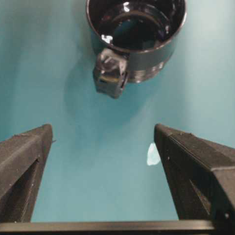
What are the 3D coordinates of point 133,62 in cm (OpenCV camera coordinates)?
(1.2, -4.0, 22.7)

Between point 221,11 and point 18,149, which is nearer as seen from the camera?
point 18,149

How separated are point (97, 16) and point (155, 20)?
2.11 inches

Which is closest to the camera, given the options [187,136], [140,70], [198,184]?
[198,184]

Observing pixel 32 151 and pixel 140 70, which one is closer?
pixel 32 151

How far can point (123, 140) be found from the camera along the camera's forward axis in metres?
0.26

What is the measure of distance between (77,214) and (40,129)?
121mm

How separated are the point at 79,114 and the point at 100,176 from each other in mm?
56

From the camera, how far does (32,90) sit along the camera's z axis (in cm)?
27.6

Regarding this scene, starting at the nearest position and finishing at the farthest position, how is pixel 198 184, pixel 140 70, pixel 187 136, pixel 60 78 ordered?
pixel 198 184 < pixel 187 136 < pixel 140 70 < pixel 60 78

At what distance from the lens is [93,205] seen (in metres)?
0.25

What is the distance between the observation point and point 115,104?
0.27 meters

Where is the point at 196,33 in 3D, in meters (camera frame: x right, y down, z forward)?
(0.072, -0.077, 0.287)

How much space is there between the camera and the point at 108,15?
0.27 m

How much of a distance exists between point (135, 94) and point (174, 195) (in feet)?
0.47

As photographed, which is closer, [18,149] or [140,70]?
[18,149]

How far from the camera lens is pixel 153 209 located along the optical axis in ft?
0.80

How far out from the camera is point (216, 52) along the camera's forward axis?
0.924ft

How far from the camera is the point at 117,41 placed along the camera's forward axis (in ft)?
0.91

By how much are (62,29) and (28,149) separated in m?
0.20

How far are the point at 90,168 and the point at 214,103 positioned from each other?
0.12 meters

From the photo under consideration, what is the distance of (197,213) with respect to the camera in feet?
0.41

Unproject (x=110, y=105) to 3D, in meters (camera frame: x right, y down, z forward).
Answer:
(-0.006, -0.011, 0.271)
